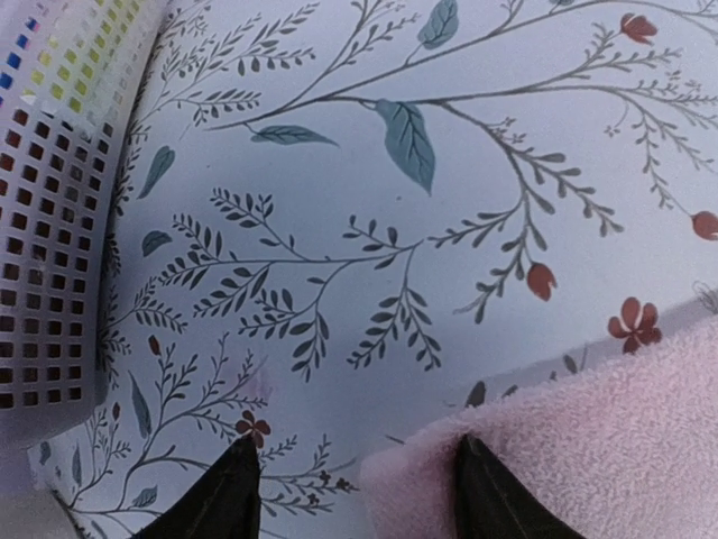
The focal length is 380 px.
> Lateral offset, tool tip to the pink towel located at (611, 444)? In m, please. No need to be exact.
0.07 meters to the right, roughly.
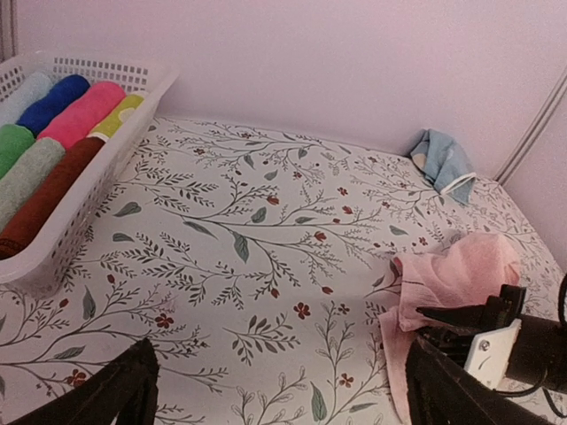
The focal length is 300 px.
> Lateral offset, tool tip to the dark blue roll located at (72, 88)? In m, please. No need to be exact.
0.28 meters to the left, roughly.
